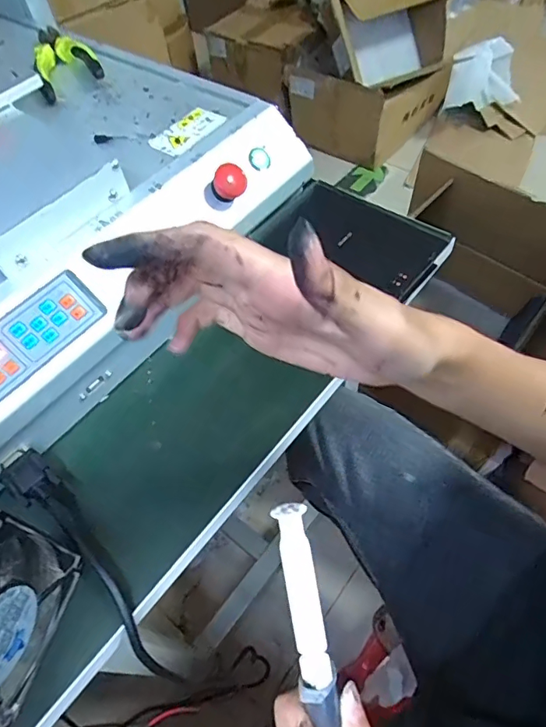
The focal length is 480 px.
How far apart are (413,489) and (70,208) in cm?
41.3

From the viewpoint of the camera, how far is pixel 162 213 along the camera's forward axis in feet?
1.327

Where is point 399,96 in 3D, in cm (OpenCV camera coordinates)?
(42.5, -89.6, 163.0)

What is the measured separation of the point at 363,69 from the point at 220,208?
1611 mm

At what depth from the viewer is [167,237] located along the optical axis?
0.178 m

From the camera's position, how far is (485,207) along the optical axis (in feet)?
2.772

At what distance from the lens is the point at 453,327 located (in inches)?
9.54

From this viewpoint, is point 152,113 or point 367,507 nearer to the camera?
point 152,113

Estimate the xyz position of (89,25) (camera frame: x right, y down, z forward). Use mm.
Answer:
(-539, -996, 1439)

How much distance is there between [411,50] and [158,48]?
2.737 feet

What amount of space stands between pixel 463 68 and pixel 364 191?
0.469 metres

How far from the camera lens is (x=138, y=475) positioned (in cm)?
39.2

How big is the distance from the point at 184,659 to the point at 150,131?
2.276 ft

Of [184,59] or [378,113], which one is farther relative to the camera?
[184,59]

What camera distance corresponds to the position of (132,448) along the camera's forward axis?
0.403 meters

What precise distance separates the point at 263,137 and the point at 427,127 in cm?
177.8

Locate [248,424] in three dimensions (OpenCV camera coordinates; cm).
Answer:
(-1.9, 5.0, 38.8)

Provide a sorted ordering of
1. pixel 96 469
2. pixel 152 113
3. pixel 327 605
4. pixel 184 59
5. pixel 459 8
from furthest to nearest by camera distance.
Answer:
pixel 184 59 > pixel 459 8 > pixel 327 605 > pixel 152 113 > pixel 96 469

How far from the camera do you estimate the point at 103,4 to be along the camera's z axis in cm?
139.4

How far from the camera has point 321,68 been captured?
1.906 meters

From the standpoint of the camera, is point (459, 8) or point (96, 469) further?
point (459, 8)

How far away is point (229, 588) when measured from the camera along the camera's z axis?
103.3 cm

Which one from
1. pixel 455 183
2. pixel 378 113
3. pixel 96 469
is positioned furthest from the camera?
pixel 378 113
